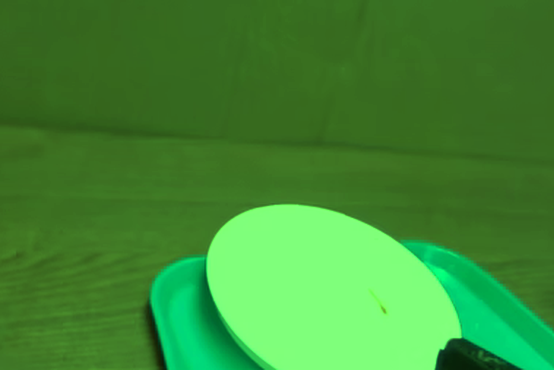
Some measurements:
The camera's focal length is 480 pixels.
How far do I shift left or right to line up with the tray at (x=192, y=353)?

The TCP must translate sideways to align with the tray at (x=192, y=353), by 0.4 in left.

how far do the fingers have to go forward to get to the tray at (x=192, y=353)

The forward distance from the fingertips along the gripper's pointing direction to the tray at (x=192, y=353) is 6.4 in.

